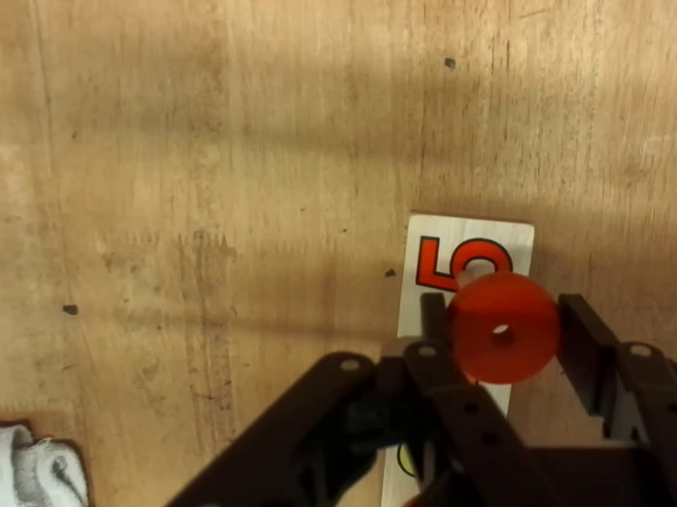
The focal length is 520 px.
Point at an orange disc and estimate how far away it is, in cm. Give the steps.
Location: (503, 312)
Edges: (494, 272), (514, 382)
Size in pixels = √((514 − 494)² + (382 − 272)²) = 112 px
Real size ≈ 3.5 cm
Distance = focal length × real size ÷ size in pixels = 520 × 3.5 ÷ 112 = 16.2 cm
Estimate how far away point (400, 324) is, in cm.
23.5
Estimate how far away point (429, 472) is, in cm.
10.5
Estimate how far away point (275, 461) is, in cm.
8.9
